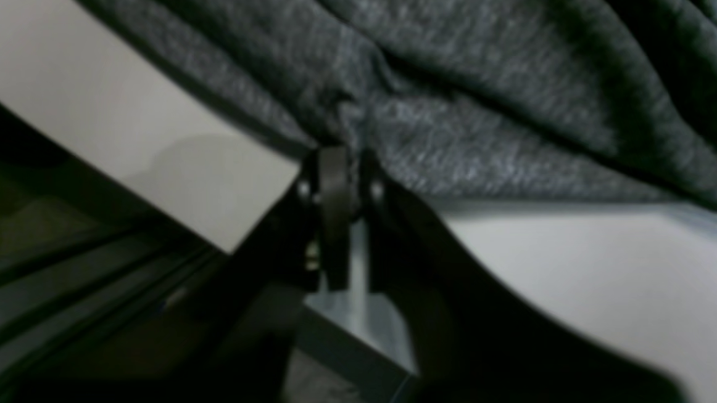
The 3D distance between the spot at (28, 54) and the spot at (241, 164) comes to 0.079 meters.
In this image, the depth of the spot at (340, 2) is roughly 0.105 meters.
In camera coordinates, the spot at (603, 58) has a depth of 0.106 meters.
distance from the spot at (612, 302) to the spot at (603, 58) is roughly 0.088 meters
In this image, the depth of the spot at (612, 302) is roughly 0.129 meters.
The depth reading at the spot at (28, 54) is 0.111 meters.
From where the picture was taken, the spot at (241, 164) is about 0.121 meters away.
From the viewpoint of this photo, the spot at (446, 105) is 0.113 meters away.
